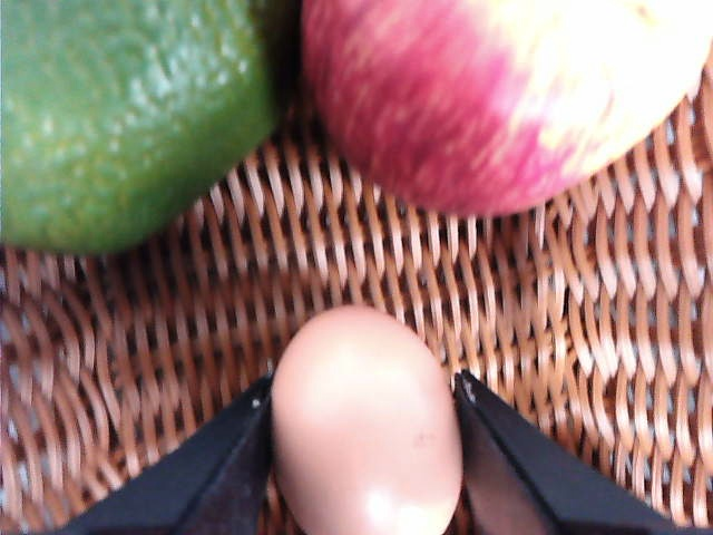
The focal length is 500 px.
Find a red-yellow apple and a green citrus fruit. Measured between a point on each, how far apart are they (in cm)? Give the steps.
Red-yellow apple: pixel (501, 101), depth ≈ 7.2 cm
Green citrus fruit: pixel (123, 110), depth ≈ 8.2 cm
Offset across the image ≈ 5.9 cm
Depth offset = 8.2 − 7.2 = 1.0 cm
Total distance = √(offset across the image² + depth offset²) = √(5.9² + 1.0²) = 6.0 cm
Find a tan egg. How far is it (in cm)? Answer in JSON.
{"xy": [365, 424], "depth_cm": 9.6}
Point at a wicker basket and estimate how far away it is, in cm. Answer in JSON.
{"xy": [368, 256], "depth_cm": 13.9}
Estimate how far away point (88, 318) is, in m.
0.130
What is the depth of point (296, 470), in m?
0.101
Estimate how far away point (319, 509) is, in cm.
9.8
